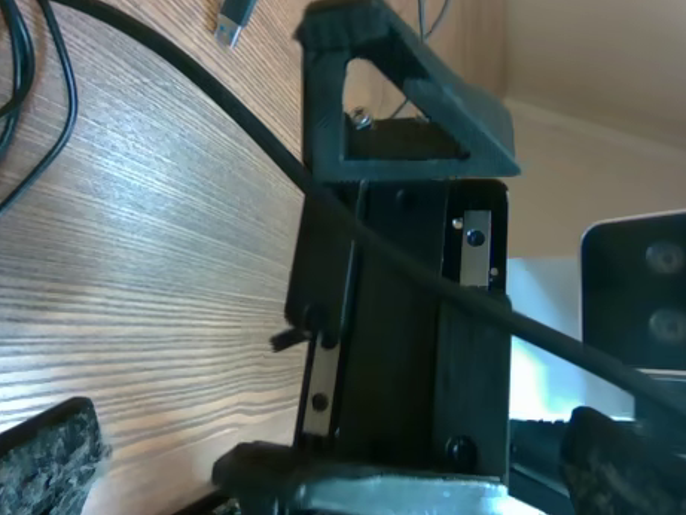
Question: How much further from the camera does the spot at <564, 140> appear to be than the spot at <655, 24>?
a. 8.6 in
b. 12.2 in
Answer: b

Question: What's the depth of the spot at <651, 323> in this frame?
a. 9.0 in
b. 5.0 in
c. 2.7 in
Answer: b

Question: What depth would a depth sensor at the camera report for the spot at <649, 161>?
a. 123.8 in
b. 65.1 in
c. 34.3 in
Answer: c

Question: So how far away from us is the spot at <128, 485> in this picture?
a. 25.7 in
b. 45.3 in
c. 8.2 in
d. 14.6 in
Answer: d

